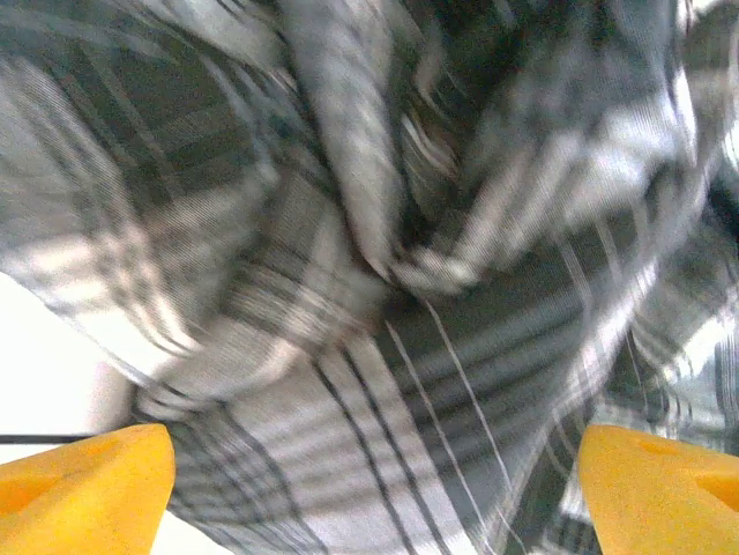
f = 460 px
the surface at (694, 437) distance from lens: 311 mm
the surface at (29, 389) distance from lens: 155 mm
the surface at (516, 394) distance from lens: 125 mm
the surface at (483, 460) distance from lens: 126 mm
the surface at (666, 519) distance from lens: 68 mm
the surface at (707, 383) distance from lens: 318 mm
